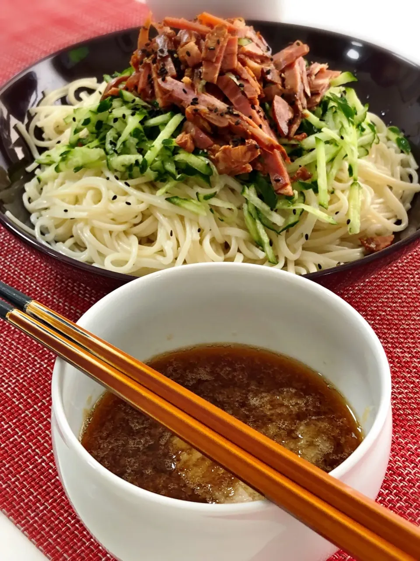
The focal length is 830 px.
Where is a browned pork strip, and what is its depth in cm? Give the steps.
Location: (220, 115)
Edge pixels: (159, 81), (279, 145)
Apparent size = √((279 − 159)² + (145 − 81)²) = 136 px
Actual size ≈ 6.1 cm
Depth = focal length × actual size ÷ apparent size = 830 × 6.1 ÷ 136 = 37.2 cm
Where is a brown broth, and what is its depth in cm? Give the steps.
Location: (240, 396)
Edge pixels: (83, 445), (343, 400)
Apparent size = √((343 − 83)² + (445 − 400)²) = 264 px
Actual size ≈ 8.2 cm
Depth = focal length × actual size ÷ apparent size = 830 × 8.2 ÷ 264 = 25.8 cm
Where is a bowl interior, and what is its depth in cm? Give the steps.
Location: (243, 322)
Edge pixels: (80, 322), (380, 345)
Apparent size = √((380 − 80)² + (345 − 322)²) = 301 px
Actual size ≈ 9.7 cm
Depth = focal length × actual size ÷ apparent size = 830 × 9.7 ÷ 301 = 26.7 cm
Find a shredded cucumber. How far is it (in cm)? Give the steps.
Location: (321, 173)
Edge pixels: (319, 138), (324, 207)
Apparent size = √((324 − 319)² + (207 − 138)²) = 69 px
Actual size ≈ 3.1 cm
Depth = focal length × actual size ÷ apparent size = 830 × 3.1 ÷ 69 = 37.3 cm
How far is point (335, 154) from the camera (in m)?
0.388
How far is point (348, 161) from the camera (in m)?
0.392
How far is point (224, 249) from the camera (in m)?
0.384
